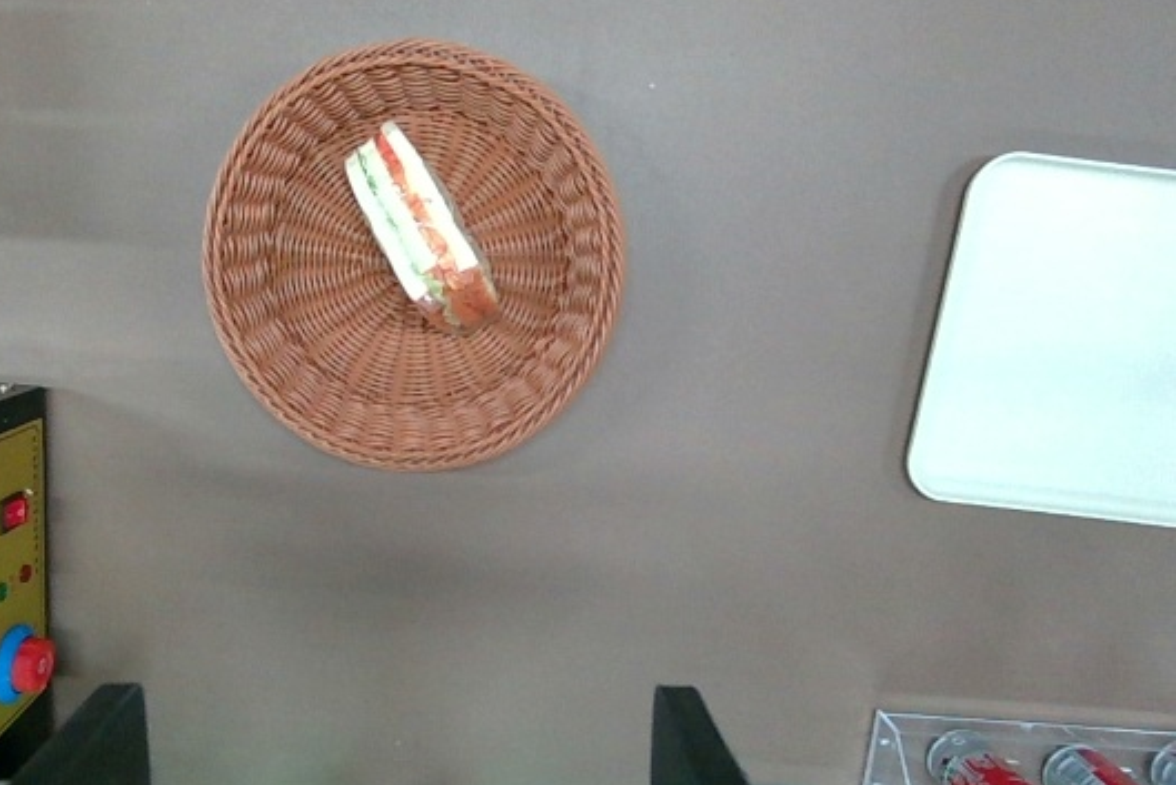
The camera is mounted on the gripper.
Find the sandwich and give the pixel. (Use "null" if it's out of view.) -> (414, 230)
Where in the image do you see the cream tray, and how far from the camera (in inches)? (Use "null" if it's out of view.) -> (1063, 348), 25.6 inches
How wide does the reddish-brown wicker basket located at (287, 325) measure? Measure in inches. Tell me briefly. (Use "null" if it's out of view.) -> Maybe 11.5 inches.
